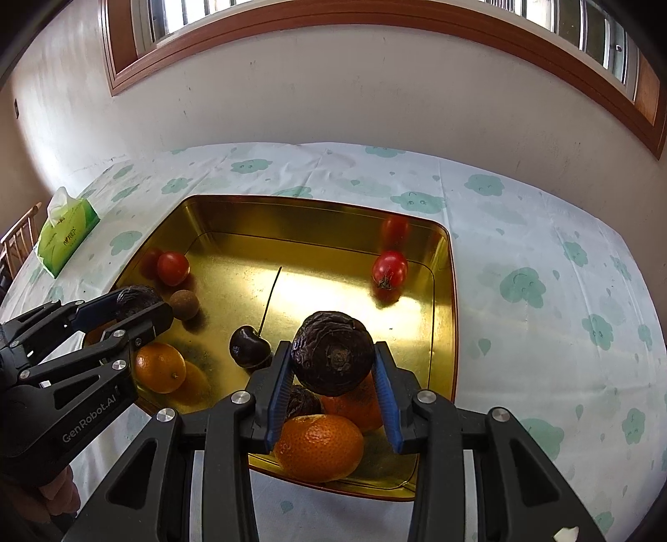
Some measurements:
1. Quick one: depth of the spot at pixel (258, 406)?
Approx. 2.9 inches.
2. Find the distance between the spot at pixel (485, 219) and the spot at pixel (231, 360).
Approx. 11.6 inches.
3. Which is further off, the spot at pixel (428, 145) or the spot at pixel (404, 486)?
The spot at pixel (428, 145).
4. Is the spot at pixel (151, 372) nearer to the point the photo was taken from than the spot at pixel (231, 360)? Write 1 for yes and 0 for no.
1
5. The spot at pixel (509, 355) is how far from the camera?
Approx. 6.2 inches.
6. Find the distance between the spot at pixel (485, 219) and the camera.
Approx. 10.0 inches.
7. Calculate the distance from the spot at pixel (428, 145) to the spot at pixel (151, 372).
Approx. 21.2 inches.
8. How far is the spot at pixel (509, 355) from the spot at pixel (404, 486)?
Approx. 4.8 inches.
